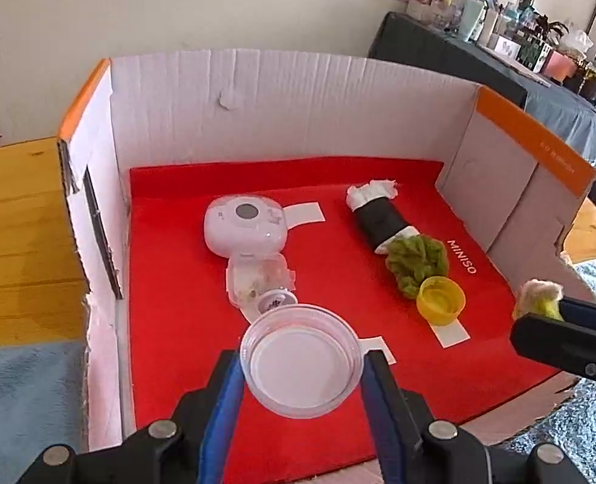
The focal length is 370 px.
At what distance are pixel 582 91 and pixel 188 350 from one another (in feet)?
5.428

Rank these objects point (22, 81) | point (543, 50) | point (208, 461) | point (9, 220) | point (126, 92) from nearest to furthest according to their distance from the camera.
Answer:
point (208, 461), point (126, 92), point (9, 220), point (22, 81), point (543, 50)

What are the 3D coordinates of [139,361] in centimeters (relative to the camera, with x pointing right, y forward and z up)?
(-7.9, 16.6, -5.8)

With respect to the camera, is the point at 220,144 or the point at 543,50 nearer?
the point at 220,144

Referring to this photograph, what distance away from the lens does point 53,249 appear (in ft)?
0.710

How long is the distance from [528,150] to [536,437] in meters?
0.193

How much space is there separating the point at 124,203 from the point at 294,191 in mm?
126

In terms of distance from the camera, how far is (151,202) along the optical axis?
0.249 m

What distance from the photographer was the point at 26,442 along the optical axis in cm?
12.3

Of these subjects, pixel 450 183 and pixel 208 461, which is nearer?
pixel 208 461

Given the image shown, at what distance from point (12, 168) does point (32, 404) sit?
0.815 ft

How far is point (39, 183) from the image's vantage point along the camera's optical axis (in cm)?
26.2

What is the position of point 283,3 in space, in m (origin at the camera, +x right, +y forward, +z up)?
(-0.050, 1.029, 0.778)

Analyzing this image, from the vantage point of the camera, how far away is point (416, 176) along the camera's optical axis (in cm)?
31.0

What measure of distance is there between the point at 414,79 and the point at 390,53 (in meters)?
1.058

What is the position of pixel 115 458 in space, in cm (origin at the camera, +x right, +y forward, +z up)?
(-4.3, 6.7, -4.9)

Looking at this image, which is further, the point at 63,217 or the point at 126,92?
the point at 63,217

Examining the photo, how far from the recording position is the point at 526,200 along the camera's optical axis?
0.772 ft

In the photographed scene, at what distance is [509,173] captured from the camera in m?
0.248

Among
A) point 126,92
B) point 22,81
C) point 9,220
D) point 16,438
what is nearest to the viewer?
point 16,438

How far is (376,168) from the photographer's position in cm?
29.5

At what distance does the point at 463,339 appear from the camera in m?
0.203

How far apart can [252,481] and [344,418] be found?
5.3 cm
